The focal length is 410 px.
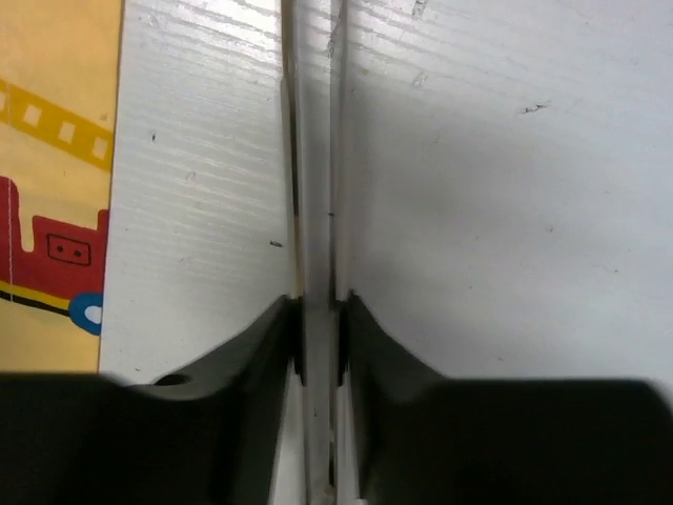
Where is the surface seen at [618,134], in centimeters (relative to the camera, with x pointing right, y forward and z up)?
(8.8, 12.7, 3.9)

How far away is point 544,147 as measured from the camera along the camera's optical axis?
0.129m

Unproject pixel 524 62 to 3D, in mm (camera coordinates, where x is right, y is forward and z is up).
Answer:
(55, 120, 58)

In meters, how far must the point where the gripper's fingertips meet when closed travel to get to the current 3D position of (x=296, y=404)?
0.047

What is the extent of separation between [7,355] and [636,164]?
0.773 ft

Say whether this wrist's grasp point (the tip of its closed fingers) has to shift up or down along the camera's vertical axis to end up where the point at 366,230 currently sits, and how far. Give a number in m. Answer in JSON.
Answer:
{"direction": "up", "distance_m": 0.026}

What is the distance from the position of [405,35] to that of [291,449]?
0.163 metres

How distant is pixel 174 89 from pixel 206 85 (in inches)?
0.40

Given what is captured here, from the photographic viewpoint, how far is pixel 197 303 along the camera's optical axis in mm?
150

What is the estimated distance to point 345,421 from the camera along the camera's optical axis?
17.0cm

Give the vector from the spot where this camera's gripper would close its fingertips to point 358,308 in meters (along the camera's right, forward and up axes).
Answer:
(0.013, -0.022, 0.001)

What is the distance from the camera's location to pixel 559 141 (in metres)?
0.128

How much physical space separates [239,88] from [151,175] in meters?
0.040

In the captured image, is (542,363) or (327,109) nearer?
(327,109)

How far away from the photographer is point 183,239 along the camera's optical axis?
14.1 centimetres

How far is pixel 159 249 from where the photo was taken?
142 millimetres

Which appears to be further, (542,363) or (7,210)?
(542,363)

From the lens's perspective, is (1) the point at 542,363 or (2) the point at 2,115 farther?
(1) the point at 542,363

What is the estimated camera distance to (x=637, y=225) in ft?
0.452

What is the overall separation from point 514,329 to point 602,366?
4.0 cm

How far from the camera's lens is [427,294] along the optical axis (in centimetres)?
14.8

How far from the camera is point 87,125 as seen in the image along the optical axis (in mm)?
126

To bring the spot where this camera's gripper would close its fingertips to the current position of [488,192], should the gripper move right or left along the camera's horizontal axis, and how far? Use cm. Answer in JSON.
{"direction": "right", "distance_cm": 5.6}

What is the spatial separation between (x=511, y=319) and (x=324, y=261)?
7.2 cm

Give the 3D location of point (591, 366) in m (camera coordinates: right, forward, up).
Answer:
(0.099, 0.158, -0.042)
